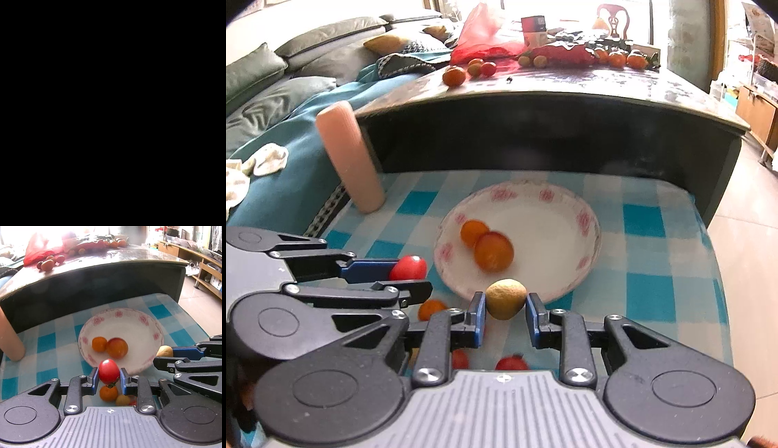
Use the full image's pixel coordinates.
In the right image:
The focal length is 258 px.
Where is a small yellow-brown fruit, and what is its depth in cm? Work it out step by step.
Pixel: (505, 298)
Edge pixels: (492, 284), (518, 312)
Size in pixels = √((518 − 492)² + (312 − 284)²) = 38 px
True size ≈ 2.1 cm
Distance from the camera = focal length × true size ÷ size in pixels = 258 × 2.1 ÷ 38 = 14.3 cm
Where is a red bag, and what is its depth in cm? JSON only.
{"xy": [488, 34], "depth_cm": 56.8}
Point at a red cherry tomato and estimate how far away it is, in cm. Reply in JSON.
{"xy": [408, 267], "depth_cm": 18.3}
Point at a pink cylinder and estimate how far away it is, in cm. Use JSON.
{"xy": [350, 159], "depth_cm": 31.9}
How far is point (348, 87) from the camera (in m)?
0.599
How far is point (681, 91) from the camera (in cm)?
29.1
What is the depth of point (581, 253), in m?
0.265
